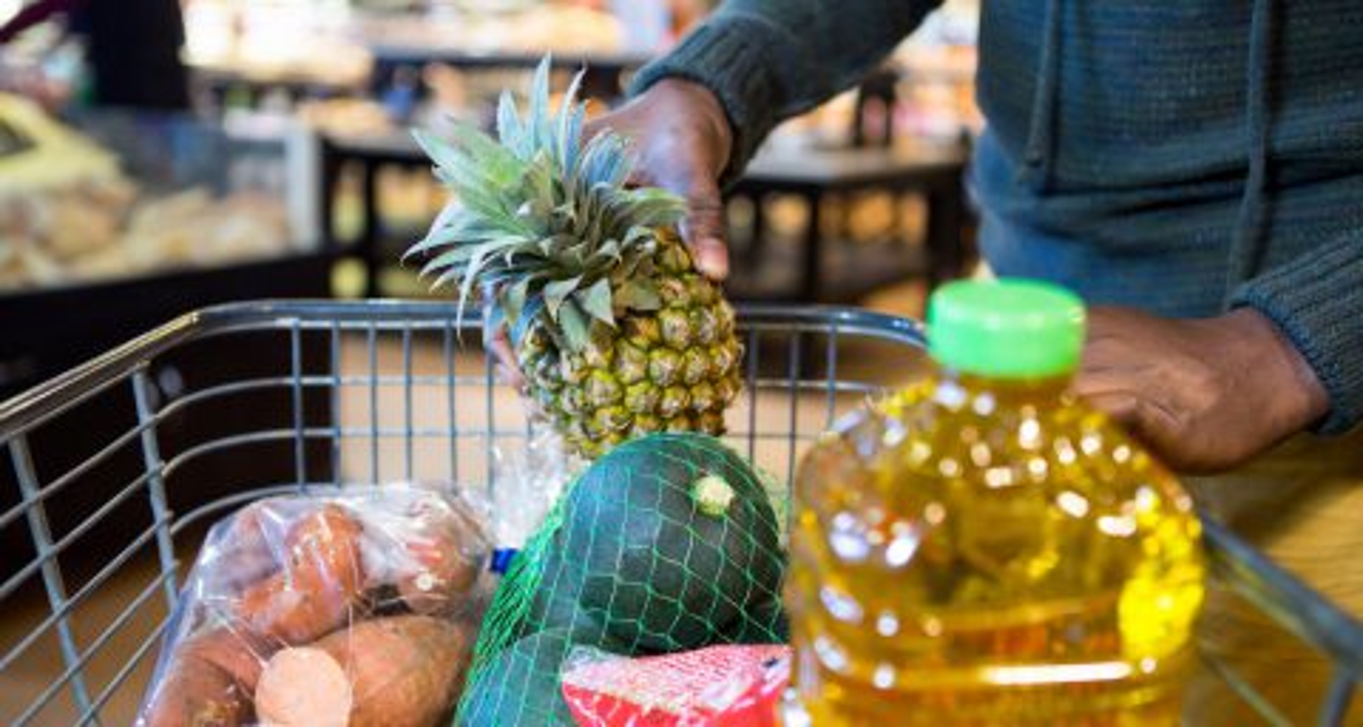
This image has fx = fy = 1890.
I'd like the distance from the camera to the point at (x=305, y=566). No need to be exact. Tell me briefly.
Answer:
Somewhere near 838 mm.
which one is more distant the green bottle cap @ (x=1006, y=328) or the pineapple crown leaves @ (x=543, y=217)
Answer in a sentence.
Answer:
The pineapple crown leaves, it's more distant.
distance from camera to the sweet potato @ (x=310, y=580)? No need to be exact. Answer in a sentence.
Answer:
I'd say 835 mm.
